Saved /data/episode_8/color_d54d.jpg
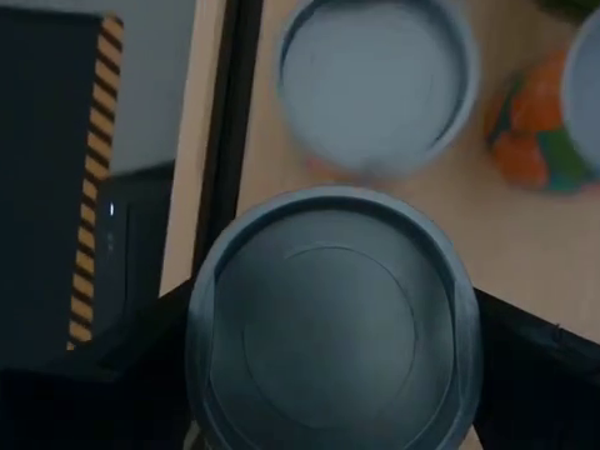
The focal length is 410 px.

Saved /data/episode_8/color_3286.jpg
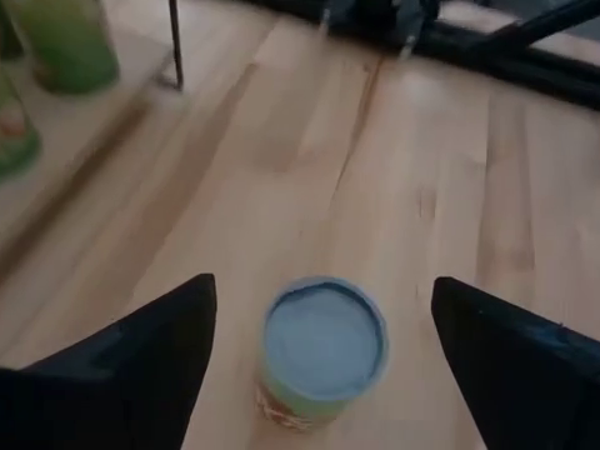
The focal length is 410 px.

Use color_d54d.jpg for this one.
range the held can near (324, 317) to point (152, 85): 114.7 cm.
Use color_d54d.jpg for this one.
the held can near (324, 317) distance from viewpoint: 8.9 cm.
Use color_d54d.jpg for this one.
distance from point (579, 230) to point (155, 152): 106.1 cm.
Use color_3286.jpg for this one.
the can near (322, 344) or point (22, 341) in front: The can near (322, 344).
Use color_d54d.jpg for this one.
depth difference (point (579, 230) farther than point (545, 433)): 11.2 cm.
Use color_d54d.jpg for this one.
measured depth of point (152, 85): 108.6 cm.
